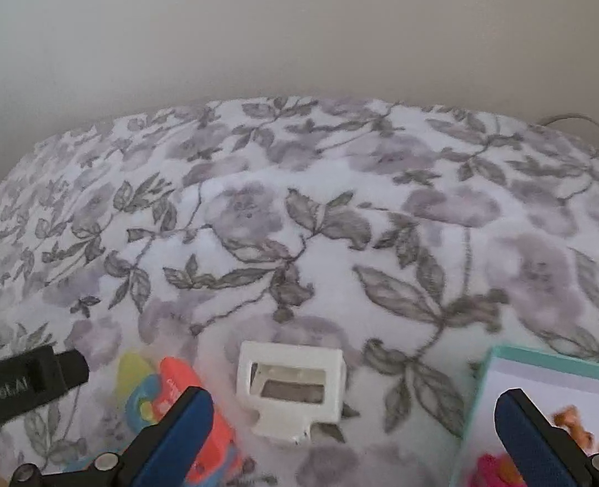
- camera-to-spot at [492, 264] distance: 192 mm
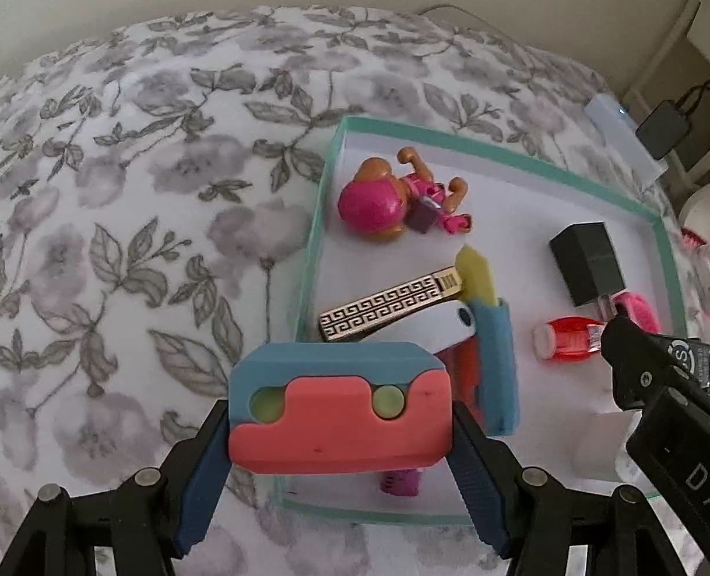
- camera-to-spot at [80, 341] distance: 176 mm
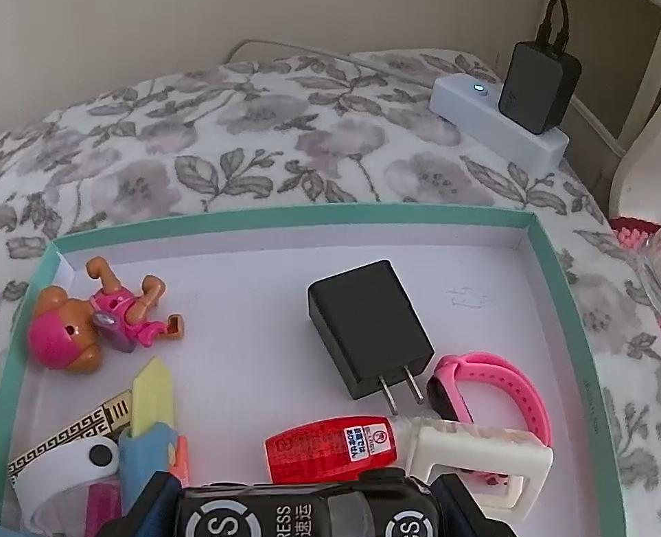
- camera-to-spot at [21, 211] distance: 284 mm
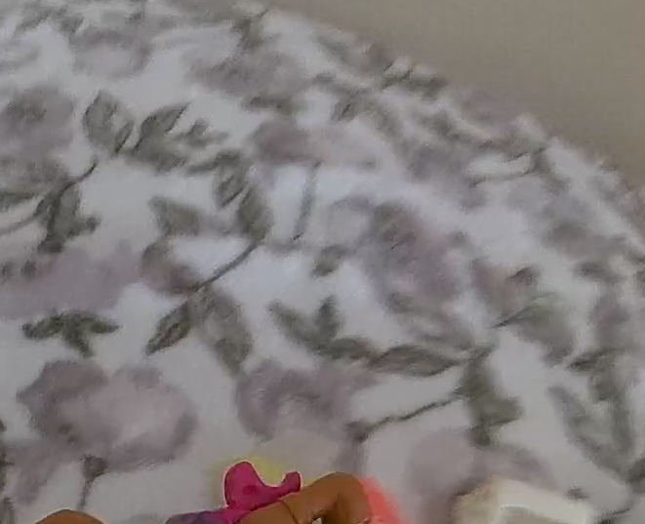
- camera-to-spot at [126, 402] distance: 212 mm
